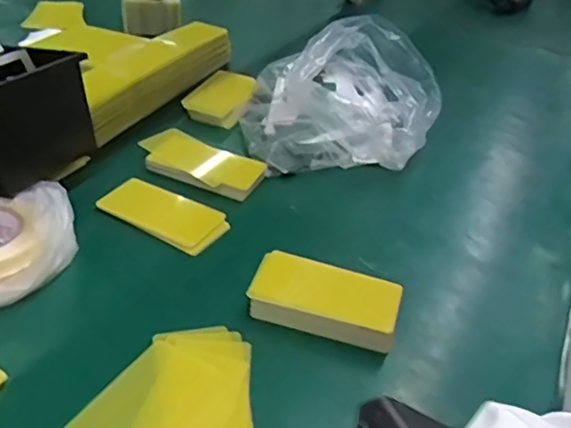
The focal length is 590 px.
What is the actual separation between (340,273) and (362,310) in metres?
0.05

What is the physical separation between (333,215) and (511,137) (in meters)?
0.40

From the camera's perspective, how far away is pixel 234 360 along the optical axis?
52.2cm

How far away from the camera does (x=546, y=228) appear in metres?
0.74

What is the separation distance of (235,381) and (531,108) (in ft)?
2.62

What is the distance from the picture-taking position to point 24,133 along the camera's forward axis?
671mm

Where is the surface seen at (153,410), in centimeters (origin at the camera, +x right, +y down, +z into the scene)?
(-10.5, 15.6, 46.7)

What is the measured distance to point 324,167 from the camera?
0.79 m

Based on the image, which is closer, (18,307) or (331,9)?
(18,307)

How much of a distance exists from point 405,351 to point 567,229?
327 millimetres

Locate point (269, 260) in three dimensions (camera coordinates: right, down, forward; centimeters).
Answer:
(-1.6, 4.6, 58.8)

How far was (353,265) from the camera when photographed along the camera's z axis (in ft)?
2.17

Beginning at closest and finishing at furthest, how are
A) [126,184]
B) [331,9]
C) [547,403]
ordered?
[547,403], [126,184], [331,9]

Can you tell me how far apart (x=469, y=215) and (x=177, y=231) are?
36.6 cm

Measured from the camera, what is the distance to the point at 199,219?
67.3cm

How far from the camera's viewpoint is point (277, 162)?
0.78m

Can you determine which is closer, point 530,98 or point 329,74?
point 329,74

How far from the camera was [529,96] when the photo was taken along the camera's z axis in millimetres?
1107

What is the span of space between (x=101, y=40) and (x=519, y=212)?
2.252ft

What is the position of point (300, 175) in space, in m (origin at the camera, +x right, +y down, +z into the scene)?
(0.019, -0.051, 0.781)

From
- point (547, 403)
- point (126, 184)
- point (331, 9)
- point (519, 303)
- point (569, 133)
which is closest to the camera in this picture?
point (547, 403)

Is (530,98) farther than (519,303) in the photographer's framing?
Yes

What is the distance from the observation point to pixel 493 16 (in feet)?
4.80
